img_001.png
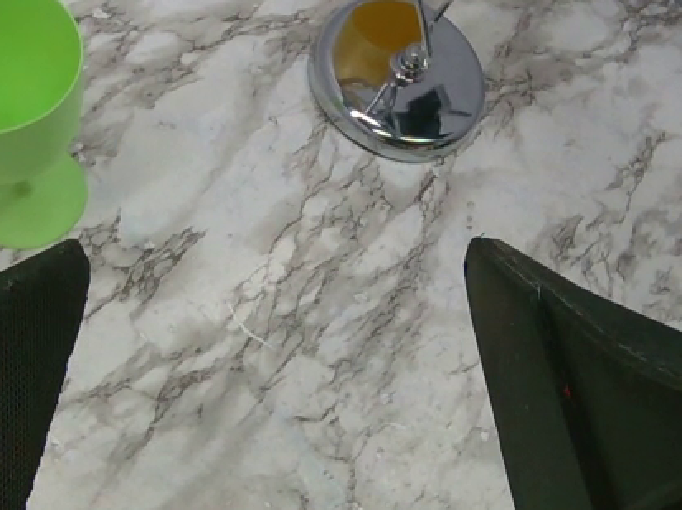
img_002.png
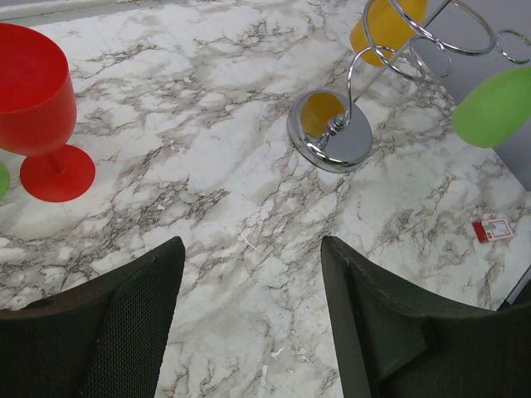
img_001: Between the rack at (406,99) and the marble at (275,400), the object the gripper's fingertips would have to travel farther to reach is the rack.
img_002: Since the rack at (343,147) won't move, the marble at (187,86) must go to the right in the image to meet it.
